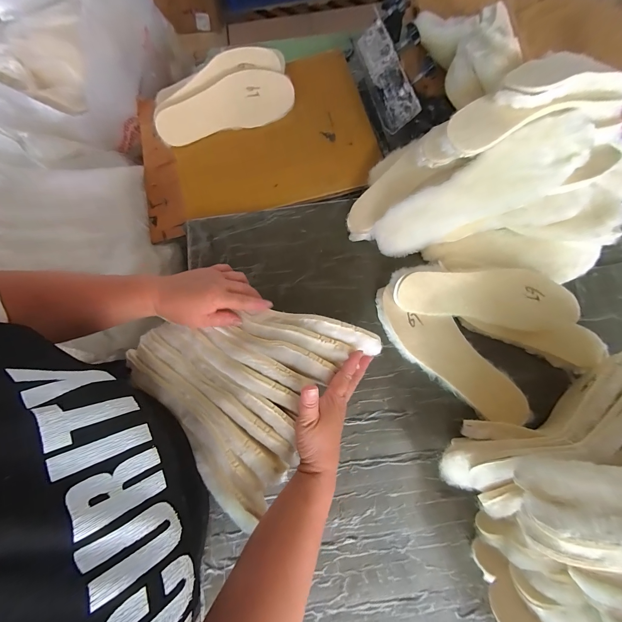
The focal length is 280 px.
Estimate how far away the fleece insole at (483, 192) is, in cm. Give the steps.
Opposite edges: (384, 253), (594, 124)
Physical size ≈ 35.3 cm
Size in the image = √((594 − 384)² + (253 − 124)²) = 246 px
Distance from the camera = focal length × physical size / size in the image = 280 × 35.3 / 246 = 40.2 cm
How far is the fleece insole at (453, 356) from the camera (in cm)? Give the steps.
Opposite edges: (376, 296), (530, 418)
Physical size ≈ 31.9 cm
Size in the image = √((530 − 376)² + (418 − 296)²) = 196 px
Distance from the camera = focal length × physical size / size in the image = 280 × 31.9 / 196 = 45.6 cm
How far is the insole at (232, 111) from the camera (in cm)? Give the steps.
Opposite edges: (154, 123), (294, 88)
Physical size ≈ 29.3 cm
Size in the image = √((294 − 154)² + (123 − 88)²) = 144 px
Distance from the camera = focal length × physical size / size in the image = 280 × 29.3 / 144 = 57.0 cm
